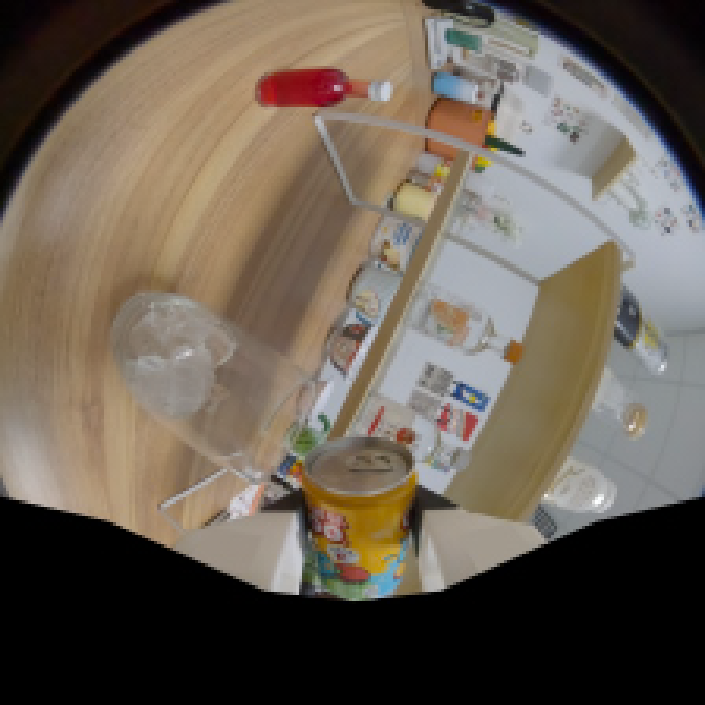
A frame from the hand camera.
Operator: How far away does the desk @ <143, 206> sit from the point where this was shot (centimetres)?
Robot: 10.9 cm
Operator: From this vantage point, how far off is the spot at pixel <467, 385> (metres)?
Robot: 1.895 m
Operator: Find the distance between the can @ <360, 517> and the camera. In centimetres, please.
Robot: 8.7 cm
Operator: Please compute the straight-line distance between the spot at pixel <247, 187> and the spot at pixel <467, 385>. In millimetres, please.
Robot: 1980 mm
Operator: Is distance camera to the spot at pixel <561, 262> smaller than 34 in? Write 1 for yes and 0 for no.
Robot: 0
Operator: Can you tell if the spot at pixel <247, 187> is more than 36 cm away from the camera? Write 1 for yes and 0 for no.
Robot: 0
